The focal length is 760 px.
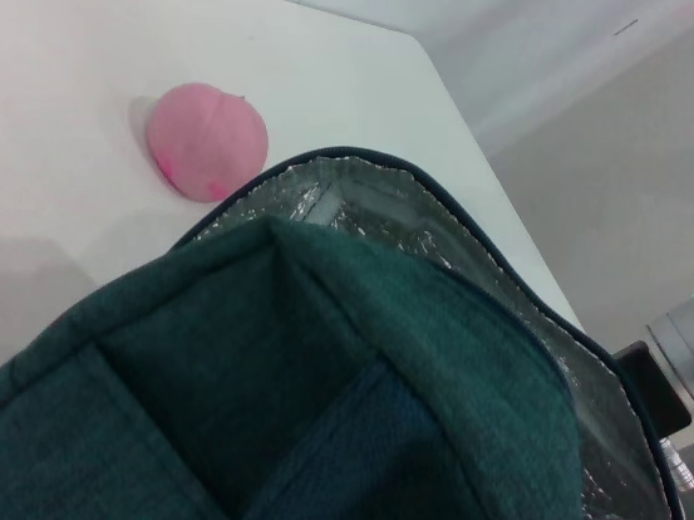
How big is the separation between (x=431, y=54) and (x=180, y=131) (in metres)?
0.55

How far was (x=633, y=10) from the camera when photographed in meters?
1.11

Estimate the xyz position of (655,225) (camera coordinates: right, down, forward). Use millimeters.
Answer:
(591, -66, 1483)

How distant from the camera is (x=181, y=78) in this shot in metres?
0.47

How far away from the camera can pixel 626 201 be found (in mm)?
1497

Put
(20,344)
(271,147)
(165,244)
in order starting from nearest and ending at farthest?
(20,344)
(165,244)
(271,147)

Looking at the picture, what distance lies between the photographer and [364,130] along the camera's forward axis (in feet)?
2.10

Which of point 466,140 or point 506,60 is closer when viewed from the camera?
point 466,140

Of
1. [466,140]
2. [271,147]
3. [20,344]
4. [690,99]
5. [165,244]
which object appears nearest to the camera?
[20,344]

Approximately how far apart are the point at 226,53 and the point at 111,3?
0.307ft

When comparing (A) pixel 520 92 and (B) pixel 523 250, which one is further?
(A) pixel 520 92

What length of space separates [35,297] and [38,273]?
0.039ft

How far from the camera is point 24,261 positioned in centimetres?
31.9

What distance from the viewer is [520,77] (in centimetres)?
115.7

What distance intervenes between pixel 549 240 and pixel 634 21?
52.2cm

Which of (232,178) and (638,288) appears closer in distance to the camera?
(232,178)

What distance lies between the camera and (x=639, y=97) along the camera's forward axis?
4.769 ft

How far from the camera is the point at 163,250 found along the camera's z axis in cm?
38.5

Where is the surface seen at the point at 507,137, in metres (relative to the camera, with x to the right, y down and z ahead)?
(0.314, -0.240, 1.504)

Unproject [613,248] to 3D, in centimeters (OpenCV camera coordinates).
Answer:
(52.4, -2.4, 152.2)

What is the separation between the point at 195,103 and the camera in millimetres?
406

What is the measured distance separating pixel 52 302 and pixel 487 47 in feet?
2.49

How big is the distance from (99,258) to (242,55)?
9.54 inches
